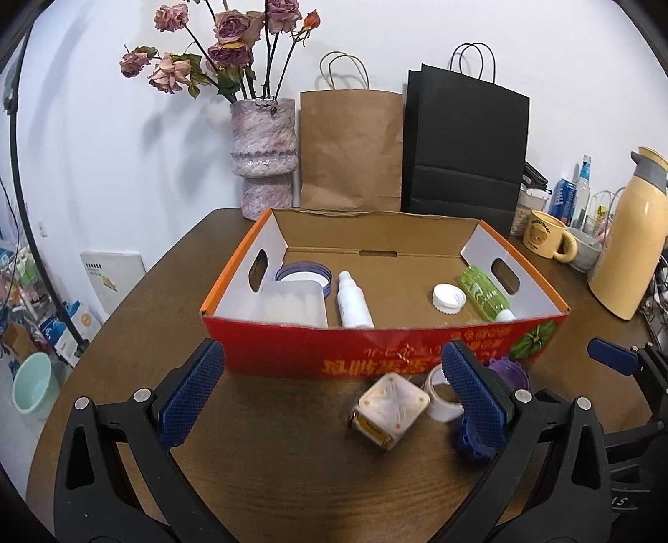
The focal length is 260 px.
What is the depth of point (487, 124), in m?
0.369
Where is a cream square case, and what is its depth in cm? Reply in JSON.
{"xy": [390, 412], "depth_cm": 14.5}
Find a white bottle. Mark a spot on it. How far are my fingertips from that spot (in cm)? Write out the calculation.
Where the fingertips would meet: at (331, 331), depth ≈ 13.1 cm
White bottle: at (353, 301), depth ≈ 25.0 cm
Forward = object depth - fingertip depth = 25.0 - 13.1 = 11.9 cm
Right of the fingertips ≈ 2.1 cm
Down from the fingertips ≈ 0.1 cm
Total distance = √(forward² + right² + down²) = √(11.9² + 2.1² + 0.1²) = 12.1 cm
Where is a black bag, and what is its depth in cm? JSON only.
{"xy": [464, 146], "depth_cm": 39.7}
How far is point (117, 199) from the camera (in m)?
0.566
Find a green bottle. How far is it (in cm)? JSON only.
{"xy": [484, 293], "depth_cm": 26.3}
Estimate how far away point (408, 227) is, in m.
0.363
